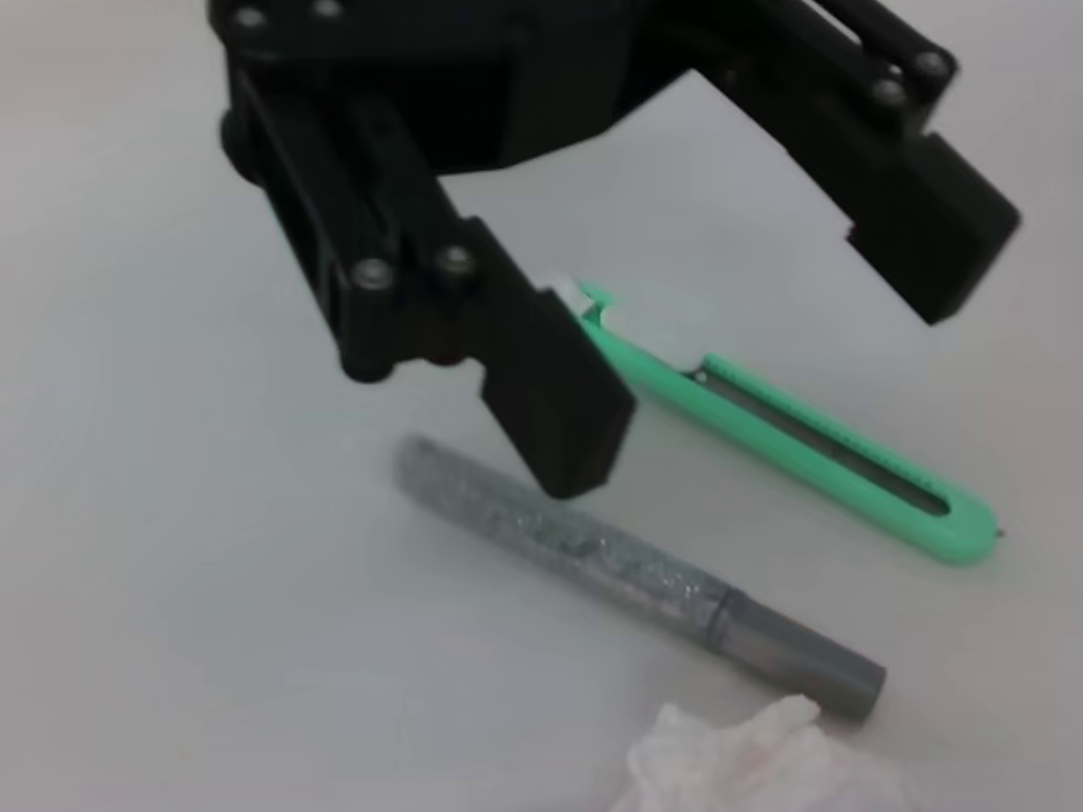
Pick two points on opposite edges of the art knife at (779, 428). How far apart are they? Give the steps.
Physical size ≈ 1.6 cm
Edge pixels: (763, 460), (796, 399)
Size in the image = √((796 - 763)² + (460 - 399)²) = 69 px
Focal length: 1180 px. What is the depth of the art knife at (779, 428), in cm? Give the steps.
Distance = focal length × physical size / size in the image = 1180 × 1.6 / 69 = 27.4 cm
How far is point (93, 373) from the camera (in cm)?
32.3
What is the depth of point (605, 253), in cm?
33.4
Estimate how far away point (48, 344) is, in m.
0.332
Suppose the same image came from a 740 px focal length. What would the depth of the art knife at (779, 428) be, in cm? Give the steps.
Distance = focal length × physical size / size in the image = 740 × 1.6 / 69 = 17.2 cm
